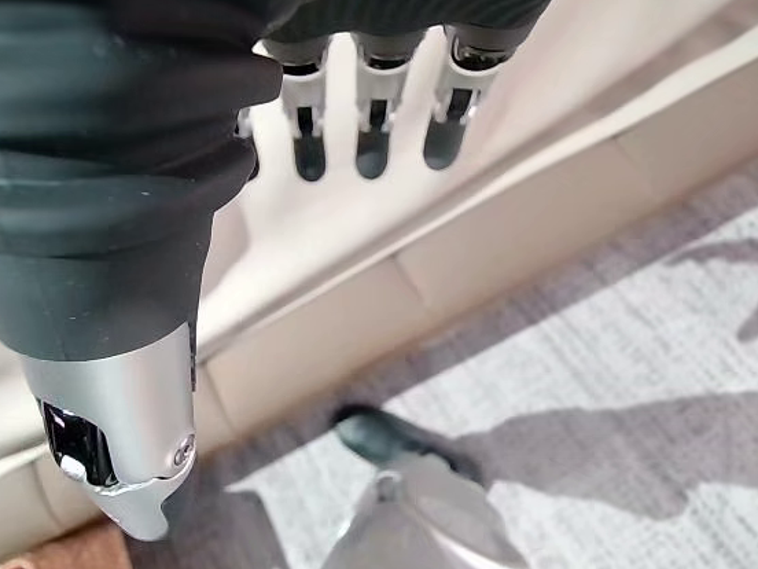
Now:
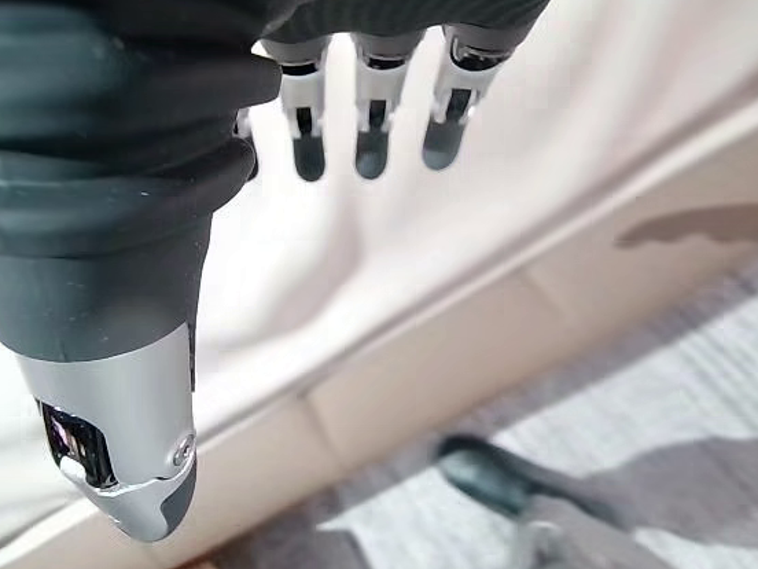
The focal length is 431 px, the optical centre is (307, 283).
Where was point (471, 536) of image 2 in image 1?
[360, 491]
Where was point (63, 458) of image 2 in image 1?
on the gripper
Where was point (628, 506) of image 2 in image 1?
[489, 461]
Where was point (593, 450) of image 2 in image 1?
[465, 414]
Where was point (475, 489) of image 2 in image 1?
[364, 449]
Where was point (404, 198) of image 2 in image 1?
[280, 190]
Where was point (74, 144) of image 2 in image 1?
on the gripper
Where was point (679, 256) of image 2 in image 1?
[524, 249]
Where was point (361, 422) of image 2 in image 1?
[253, 390]
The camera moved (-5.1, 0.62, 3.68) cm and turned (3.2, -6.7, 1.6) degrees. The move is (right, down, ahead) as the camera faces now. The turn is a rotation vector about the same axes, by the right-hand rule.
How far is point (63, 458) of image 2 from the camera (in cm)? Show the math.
In image 1: it moves with the camera, so can't triangulate
Depth by eye ≈ 7.4 cm
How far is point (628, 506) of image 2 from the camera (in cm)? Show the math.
In image 1: (489, 461)
Lens distortion: small
Corrected for the turn = (489, 461) rotated by (-3.2, 6.7, -1.6) degrees = (563, 495)
Shift in x = 563 - 628 = -65 px
Pixels from centre = 563 - 307 = 256 px
Depth = (focal length × move right - pixels from centre × move ahead) / shift = (431 × (-5.1) - 256 × 3.68) / (-65) = (-2198.1 - 942.08) / (-65) = -3140.18 / (-65) = 48.3 cm
